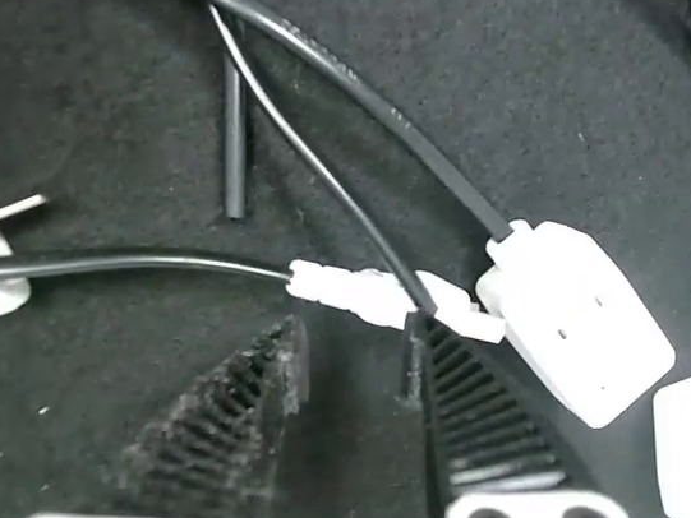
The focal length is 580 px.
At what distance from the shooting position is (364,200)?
0.140m

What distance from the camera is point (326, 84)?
0.130 m

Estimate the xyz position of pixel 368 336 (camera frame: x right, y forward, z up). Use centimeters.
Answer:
(0.6, 15.0, -2.0)

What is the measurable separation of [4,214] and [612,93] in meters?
0.144

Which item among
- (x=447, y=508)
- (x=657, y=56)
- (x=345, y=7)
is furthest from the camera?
(x=657, y=56)

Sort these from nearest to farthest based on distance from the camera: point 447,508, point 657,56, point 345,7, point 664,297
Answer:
point 447,508 < point 345,7 < point 657,56 < point 664,297

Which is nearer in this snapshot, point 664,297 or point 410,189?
point 410,189

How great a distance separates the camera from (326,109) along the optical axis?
5.18 inches

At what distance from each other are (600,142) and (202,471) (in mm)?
126

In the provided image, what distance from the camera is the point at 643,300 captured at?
169mm

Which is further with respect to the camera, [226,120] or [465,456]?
[226,120]

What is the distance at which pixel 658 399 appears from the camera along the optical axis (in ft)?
0.580

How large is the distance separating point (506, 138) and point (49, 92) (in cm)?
10.3

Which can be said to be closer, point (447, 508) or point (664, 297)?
point (447, 508)

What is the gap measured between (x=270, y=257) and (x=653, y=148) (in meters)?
0.107

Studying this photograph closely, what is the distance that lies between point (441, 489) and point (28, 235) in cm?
9.8

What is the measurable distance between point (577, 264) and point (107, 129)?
0.365 ft

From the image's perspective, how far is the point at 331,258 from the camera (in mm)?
142

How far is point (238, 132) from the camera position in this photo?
0.128m

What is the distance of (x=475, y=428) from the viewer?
0.096 meters

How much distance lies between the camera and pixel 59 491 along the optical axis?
141 millimetres

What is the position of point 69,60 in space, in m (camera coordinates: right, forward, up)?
(-0.055, 0.117, 0.040)

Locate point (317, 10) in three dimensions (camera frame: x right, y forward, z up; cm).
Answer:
(-0.6, 12.6, 5.4)
